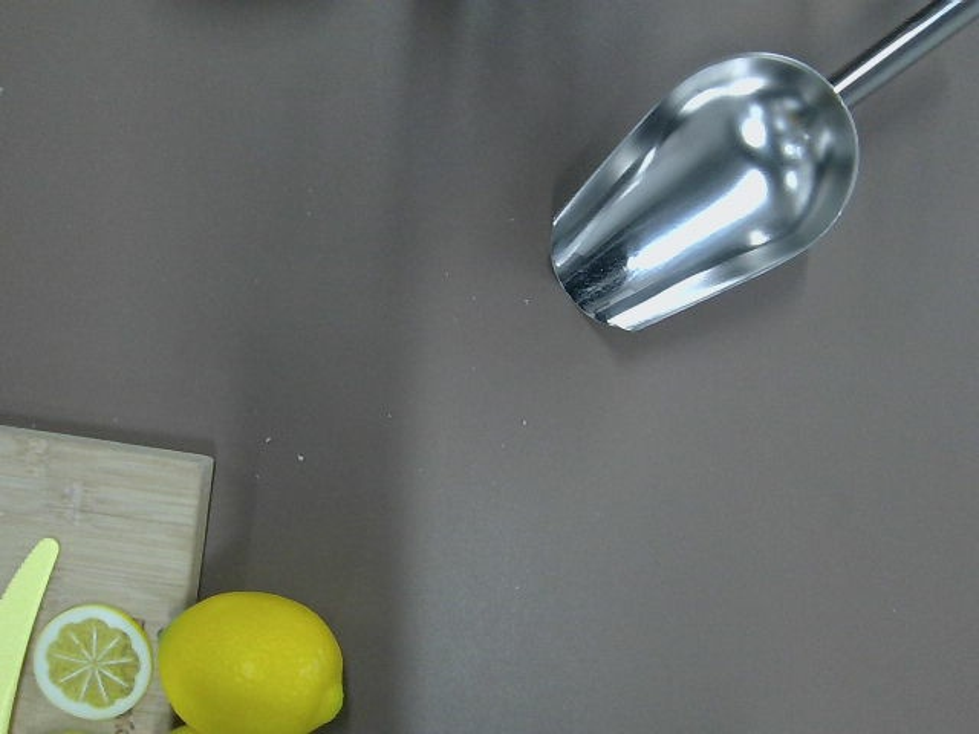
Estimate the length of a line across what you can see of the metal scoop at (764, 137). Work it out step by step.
True size ≈ 9.3 cm
Edge pixels: (704, 68), (836, 221)
Size in pixels = sqrt((836 - 704)^2 + (221 - 68)^2) = 202 px
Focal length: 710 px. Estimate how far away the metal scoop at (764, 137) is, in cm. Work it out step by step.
Distance from the camera = focal length * true size / size in pixels = 710 * 9.3 / 202 = 32.7 cm
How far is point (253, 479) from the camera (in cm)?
36.9
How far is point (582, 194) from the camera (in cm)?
34.5
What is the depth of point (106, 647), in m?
0.349
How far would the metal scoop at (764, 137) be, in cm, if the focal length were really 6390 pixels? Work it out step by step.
Distance from the camera = focal length * true size / size in pixels = 6390 * 9.3 / 202 = 294.2 cm
